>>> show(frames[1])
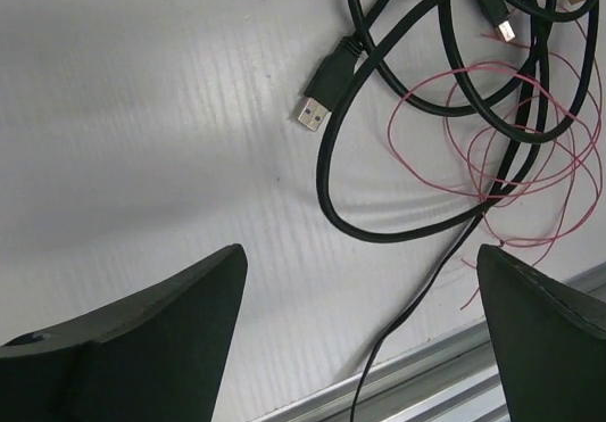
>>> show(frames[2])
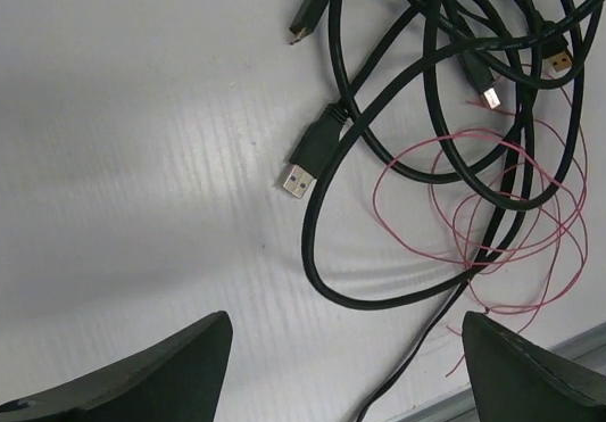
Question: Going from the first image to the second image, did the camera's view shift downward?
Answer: no

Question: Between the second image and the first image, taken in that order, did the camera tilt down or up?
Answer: down

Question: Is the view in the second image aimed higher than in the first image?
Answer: yes

